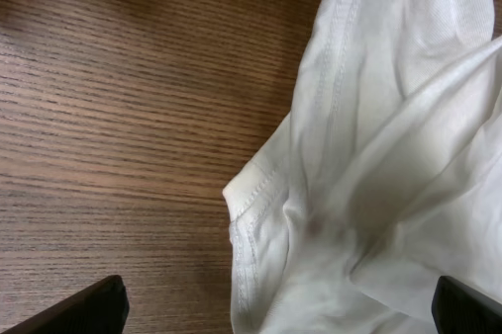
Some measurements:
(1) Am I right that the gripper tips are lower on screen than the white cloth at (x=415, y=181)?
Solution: yes
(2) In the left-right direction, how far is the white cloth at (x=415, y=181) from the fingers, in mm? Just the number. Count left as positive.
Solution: -60
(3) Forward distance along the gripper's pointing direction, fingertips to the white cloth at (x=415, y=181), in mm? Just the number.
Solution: 57
